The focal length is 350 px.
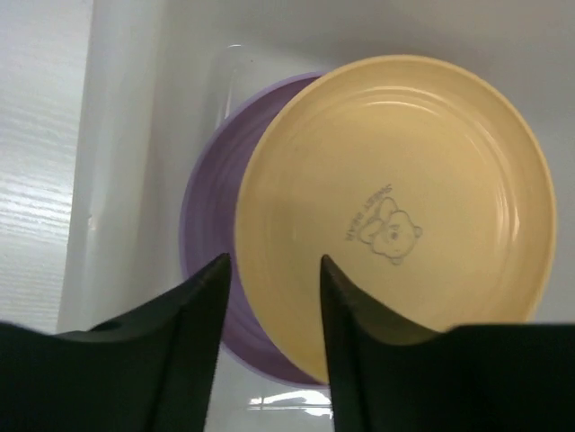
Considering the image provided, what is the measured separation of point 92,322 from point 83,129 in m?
0.116

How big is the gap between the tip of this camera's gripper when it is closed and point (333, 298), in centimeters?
4.9

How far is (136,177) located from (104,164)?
19 mm

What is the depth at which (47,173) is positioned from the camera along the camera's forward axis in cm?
20.1

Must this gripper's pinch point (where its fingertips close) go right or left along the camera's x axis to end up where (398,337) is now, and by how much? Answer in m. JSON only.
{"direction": "right", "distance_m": 0.027}

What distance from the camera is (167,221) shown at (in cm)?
22.1

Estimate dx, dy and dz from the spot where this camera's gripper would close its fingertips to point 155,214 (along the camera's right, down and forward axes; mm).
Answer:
(-76, -19, 69)

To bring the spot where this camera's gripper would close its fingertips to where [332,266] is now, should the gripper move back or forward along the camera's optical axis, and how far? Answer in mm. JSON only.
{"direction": "back", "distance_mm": 21}

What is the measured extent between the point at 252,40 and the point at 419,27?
0.308 feet

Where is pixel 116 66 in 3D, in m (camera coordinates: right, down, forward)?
(-0.101, -0.090, 0.206)

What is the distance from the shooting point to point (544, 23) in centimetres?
17.1

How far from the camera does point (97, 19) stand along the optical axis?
0.662ft

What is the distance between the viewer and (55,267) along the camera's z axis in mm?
206

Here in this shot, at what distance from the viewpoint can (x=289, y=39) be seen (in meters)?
0.207

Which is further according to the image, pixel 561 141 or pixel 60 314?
pixel 561 141

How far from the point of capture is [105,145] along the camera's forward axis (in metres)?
0.208

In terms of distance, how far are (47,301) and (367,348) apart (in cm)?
21.4

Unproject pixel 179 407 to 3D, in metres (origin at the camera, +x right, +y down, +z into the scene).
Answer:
(-0.026, 0.045, 0.084)

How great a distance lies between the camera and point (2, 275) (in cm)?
19.8

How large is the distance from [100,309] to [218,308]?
4.98 inches

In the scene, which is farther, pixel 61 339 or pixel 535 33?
pixel 535 33

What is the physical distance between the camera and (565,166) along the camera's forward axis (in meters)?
0.246

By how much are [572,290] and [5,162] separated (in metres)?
0.453

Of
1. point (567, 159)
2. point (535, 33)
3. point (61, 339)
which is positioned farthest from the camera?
point (567, 159)

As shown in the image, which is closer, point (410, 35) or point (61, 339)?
point (61, 339)

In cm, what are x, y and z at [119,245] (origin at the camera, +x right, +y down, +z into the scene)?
(-10.2, 1.6, 21.4)

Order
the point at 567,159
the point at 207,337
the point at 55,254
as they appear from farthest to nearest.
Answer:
the point at 567,159
the point at 55,254
the point at 207,337
